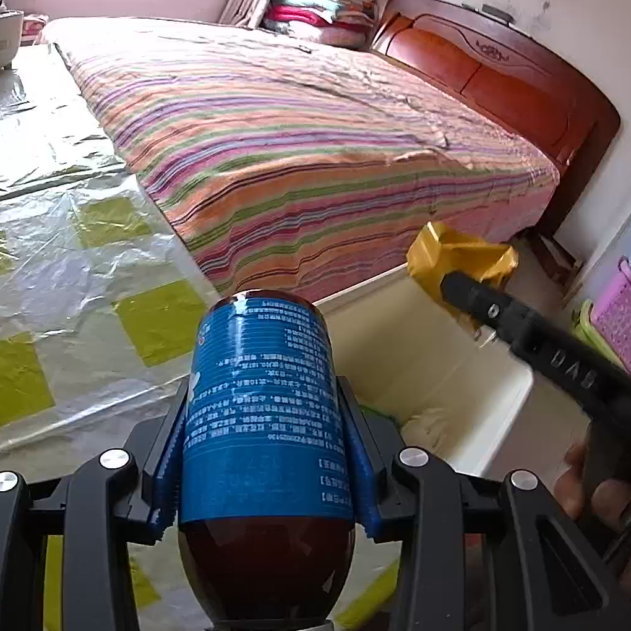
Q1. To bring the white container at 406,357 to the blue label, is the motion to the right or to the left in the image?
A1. left

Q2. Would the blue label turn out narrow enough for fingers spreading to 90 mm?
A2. yep

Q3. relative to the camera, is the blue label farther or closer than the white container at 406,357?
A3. closer

